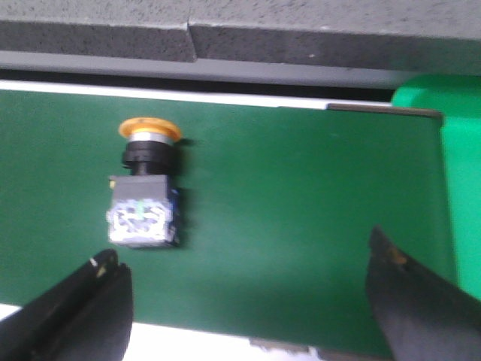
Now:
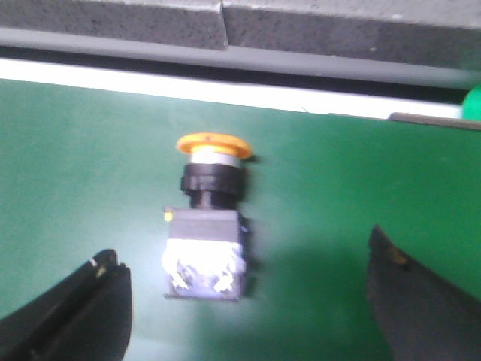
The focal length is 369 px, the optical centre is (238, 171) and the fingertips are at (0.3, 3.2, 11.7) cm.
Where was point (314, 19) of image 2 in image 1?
[262, 33]
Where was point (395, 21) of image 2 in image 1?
[324, 31]
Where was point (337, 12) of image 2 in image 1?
[279, 26]
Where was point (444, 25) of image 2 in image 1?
[361, 33]
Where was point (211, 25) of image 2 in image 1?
[181, 41]
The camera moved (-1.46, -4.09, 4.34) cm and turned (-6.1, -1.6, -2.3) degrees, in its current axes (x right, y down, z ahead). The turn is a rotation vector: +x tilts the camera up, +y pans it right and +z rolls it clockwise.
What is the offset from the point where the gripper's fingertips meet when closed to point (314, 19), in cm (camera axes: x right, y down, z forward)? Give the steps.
Match in image 1: (262, 33)
Lens distortion: small
Without the rotation = (262, 33) rotated by (6.1, 1.6, 2.3) degrees = (280, -13)
Disparity in x = 280 - 314 = -34 px
Pixels from centre = 280 - 238 = 42 px
Depth = (focal length × move right - pixels from centre × move ahead) / disparity = (369 × (-1.46) - 42 × 4.34) / (-34) = (-538.74 - 182.28) / (-34) = -721.02 / (-34) = 21.2 cm
Right of the camera = (x - centre x) × depth / focal length = (314 - 238) × 21.2 / 369 = 4.4 cm
Down from the camera = (y - centre y) × depth / focal length = (19 - 171) × 21.2 / 369 = -8.7 cm
Offset = (right, down, depth) - fingertips = (4.4, -8.7, 21.2) - (0.3, 3.2, 11.7) = (4.1, -11.9, 9.5) cm
Between the fingers? no
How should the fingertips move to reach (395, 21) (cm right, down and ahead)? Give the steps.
Match in image 1: (324, 31)
Lens distortion: small
Without the rotation = (324, 31) rotated by (6.1, 1.6, 2.3) degrees = (346, -13)
Disparity in x = 346 - 395 = -49 px
Pixels from centre = 346 - 238 = 108 px
Depth = (focal length × move right - pixels from centre × move ahead) / disparity = (369 × (-1.46) - 108 × 4.34) / (-49) = (-538.74 - 468.72) / (-49) = -1007.46 / (-49) = 20.6 cm
Right of the camera = (x - centre x) × depth / focal length = (395 - 238) × 20.6 / 369 = 8.8 cm
Down from the camera = (y - centre y) × depth / focal length = (21 - 171) × 20.6 / 369 = -8.4 cm
Offset = (right, down, depth) - fingertips = (8.8, -8.4, 20.6) - (0.3, 3.2, 11.7) = (8.5, -11.6, 8.9) cm
Between the fingers? no
